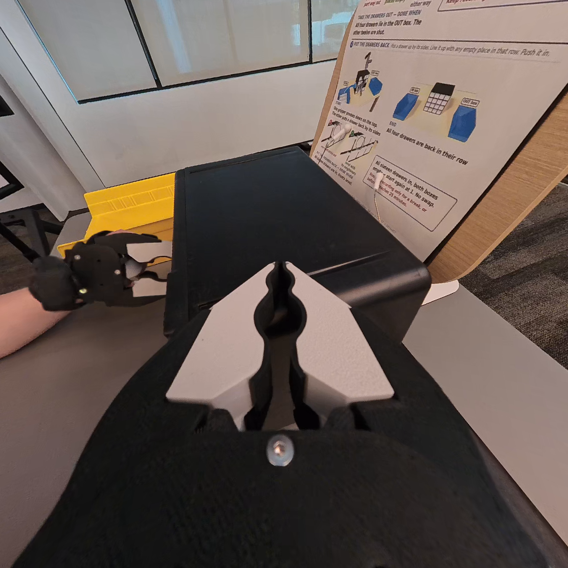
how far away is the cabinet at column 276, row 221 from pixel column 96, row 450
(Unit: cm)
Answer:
17.2 cm
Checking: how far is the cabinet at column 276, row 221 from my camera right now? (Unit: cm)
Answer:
19.6 cm
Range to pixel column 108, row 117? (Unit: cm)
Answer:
218.3 cm
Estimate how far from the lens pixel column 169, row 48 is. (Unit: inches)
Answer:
81.9 in
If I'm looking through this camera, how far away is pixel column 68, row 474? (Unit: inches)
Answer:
10.7 in
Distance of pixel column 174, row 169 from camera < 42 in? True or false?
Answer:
false
